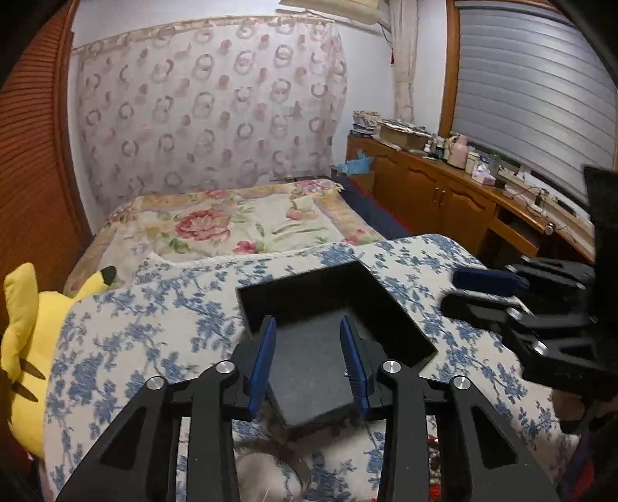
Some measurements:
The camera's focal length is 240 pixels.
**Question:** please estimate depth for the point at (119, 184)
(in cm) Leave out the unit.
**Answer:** 141.9

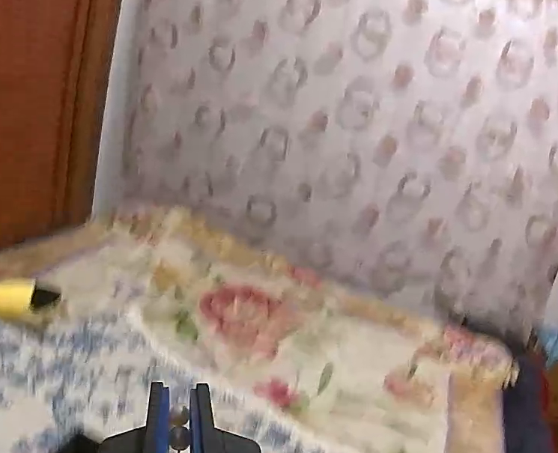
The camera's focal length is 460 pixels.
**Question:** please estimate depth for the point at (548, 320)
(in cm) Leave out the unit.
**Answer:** 189.7

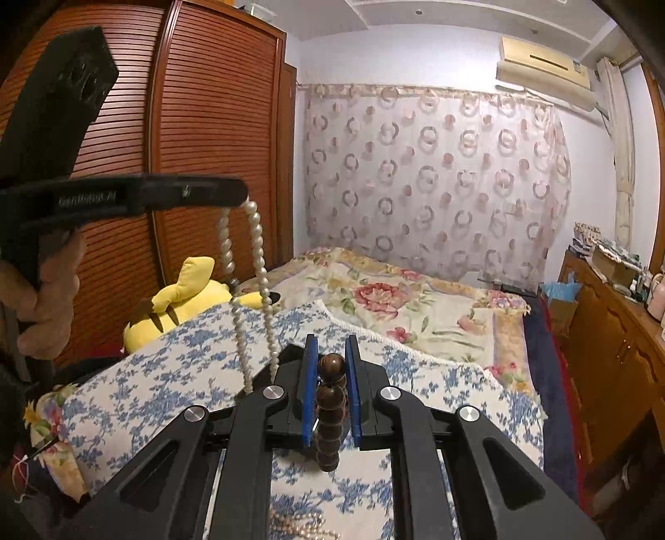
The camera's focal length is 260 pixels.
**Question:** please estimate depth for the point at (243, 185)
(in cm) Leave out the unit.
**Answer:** 13.8

